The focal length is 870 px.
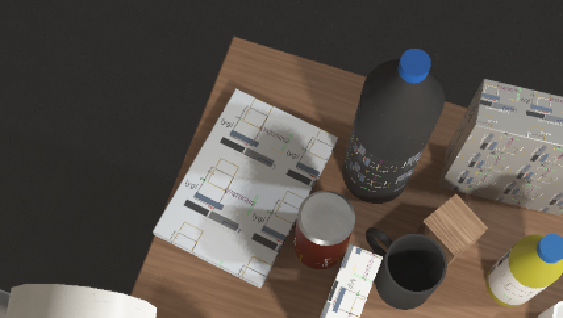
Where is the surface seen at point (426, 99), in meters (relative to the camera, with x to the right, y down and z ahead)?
(0.148, -0.061, 0.887)

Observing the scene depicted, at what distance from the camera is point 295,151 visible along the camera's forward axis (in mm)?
1130

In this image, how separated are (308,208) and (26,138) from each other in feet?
3.671

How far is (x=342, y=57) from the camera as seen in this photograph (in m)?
2.028

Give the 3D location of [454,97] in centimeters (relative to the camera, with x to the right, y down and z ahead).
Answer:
(39.6, -14.0, 199.8)

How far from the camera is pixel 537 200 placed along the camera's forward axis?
1.096 m

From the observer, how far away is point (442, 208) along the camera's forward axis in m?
1.060

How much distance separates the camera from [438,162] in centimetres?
114.9

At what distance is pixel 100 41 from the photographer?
2.028 m

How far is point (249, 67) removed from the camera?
3.910 feet

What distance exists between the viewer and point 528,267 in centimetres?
95.7

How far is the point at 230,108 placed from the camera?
1150 mm

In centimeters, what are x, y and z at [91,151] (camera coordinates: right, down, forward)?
(-41.9, -1.6, 193.0)
